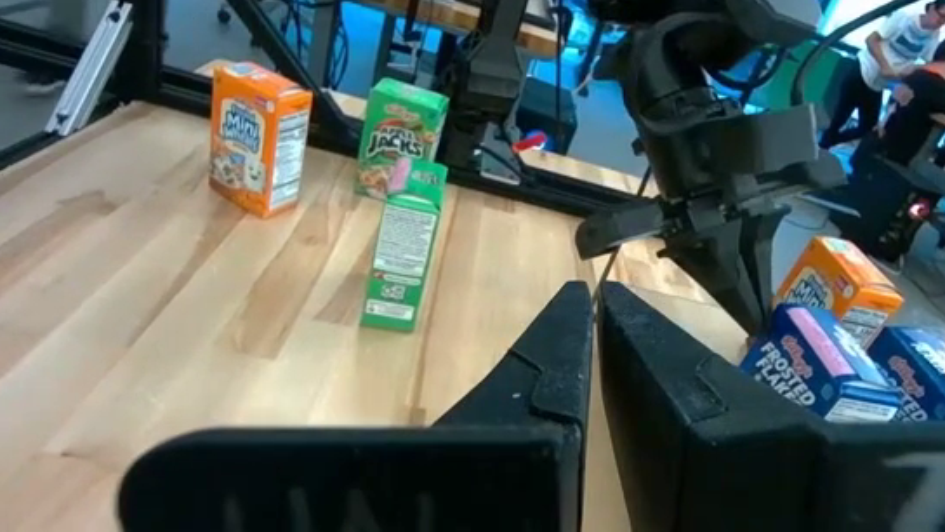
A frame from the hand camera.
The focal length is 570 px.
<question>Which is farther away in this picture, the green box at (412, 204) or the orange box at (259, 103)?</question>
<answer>the orange box</answer>
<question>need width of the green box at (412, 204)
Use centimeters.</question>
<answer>~3.8 cm</answer>
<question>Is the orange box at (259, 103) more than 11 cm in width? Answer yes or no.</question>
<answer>no</answer>
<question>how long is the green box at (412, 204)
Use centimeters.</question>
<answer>~13.4 cm</answer>
